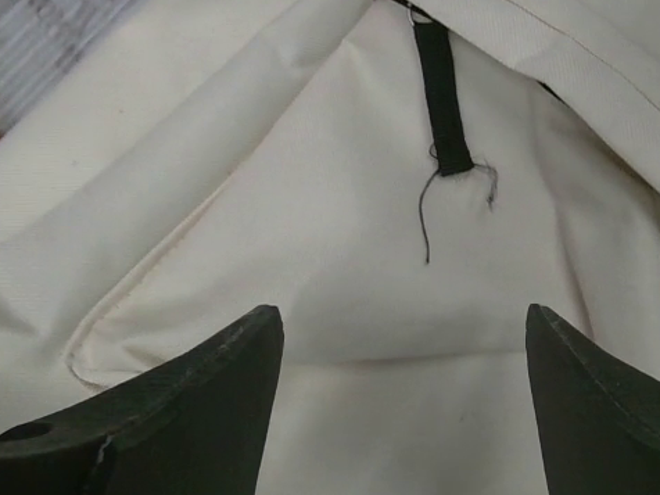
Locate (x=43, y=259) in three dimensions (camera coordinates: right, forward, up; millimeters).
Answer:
(-79, 183, -3)

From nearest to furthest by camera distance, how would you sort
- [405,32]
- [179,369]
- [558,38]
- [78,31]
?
1. [179,369]
2. [558,38]
3. [405,32]
4. [78,31]

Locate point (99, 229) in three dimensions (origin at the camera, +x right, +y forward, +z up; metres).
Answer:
(-0.065, 0.184, 0.005)

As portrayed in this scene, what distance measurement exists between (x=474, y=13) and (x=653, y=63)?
0.185 feet

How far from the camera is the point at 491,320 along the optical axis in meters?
0.176

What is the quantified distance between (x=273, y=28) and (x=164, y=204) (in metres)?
0.067

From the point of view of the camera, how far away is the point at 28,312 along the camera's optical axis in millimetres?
179

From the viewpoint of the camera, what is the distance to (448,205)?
0.182m

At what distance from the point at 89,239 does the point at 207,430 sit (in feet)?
0.325

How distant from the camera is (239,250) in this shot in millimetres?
184

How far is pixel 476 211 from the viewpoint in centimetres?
18.1

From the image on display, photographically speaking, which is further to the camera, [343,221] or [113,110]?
[113,110]

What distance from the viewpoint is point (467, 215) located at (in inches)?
7.12

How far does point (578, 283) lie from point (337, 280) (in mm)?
72

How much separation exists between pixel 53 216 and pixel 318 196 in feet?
0.250

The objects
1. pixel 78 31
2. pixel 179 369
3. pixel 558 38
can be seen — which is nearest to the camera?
pixel 179 369

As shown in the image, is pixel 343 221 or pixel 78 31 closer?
pixel 343 221

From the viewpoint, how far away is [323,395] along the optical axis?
0.185 meters

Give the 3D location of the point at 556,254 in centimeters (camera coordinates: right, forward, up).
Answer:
(6.9, 17.6, -0.2)

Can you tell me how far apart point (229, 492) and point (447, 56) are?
139 millimetres

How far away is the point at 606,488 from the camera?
0.080m

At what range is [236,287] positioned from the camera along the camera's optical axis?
18.0cm

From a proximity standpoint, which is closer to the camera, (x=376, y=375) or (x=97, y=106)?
(x=376, y=375)
